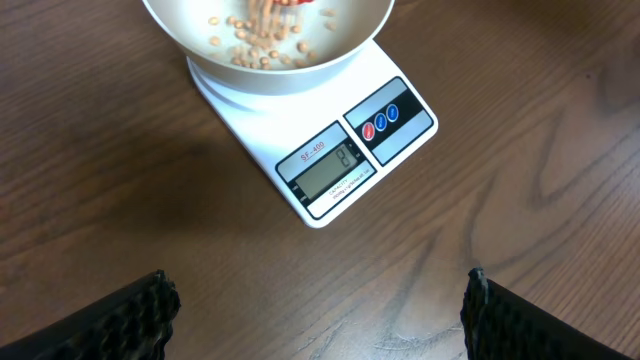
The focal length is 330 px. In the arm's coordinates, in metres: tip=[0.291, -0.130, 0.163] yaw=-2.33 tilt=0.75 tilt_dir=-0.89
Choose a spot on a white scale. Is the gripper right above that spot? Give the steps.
White scale: pixel (327, 136)
Going straight down, the gripper lands at: (295, 281)
Offset right in the picture ≈ 0.022 m
Offset up in the picture ≈ 0.118 m
Picture right, in the arm's axes = (cos(yaw), sin(yaw)) = (cos(-2.33), sin(-2.33)) = (-0.688, -0.725)
Picture up, in the arm's axes = (-sin(yaw), cos(yaw)) = (0.725, -0.688)
Move = offset right * picture right + offset up * picture up = 0.022 * (-0.688, -0.725) + 0.118 * (0.725, -0.688) = (0.070, -0.097) m
Target = tip + move = (0.291, -0.130) + (0.070, -0.097) = (0.361, -0.227) m
Length of the move = sqrt(0.070^2 + (-0.097)^2) = 0.120 m
Lined up (within 0.02 m)? 0.120 >= 0.02, so no
